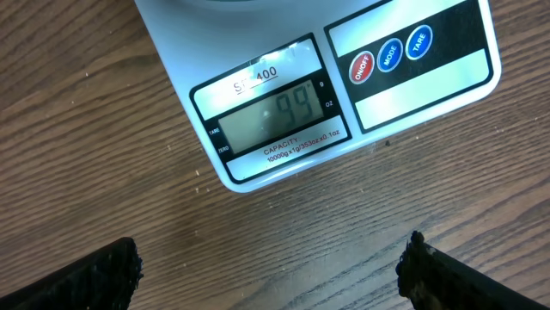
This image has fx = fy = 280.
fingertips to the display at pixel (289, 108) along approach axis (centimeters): 6.7
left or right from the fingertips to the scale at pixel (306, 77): right
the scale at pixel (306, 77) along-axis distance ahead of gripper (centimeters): 7.0
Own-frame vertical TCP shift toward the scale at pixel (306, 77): up
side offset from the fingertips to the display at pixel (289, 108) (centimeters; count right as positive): 0.7
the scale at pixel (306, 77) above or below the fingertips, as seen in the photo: above
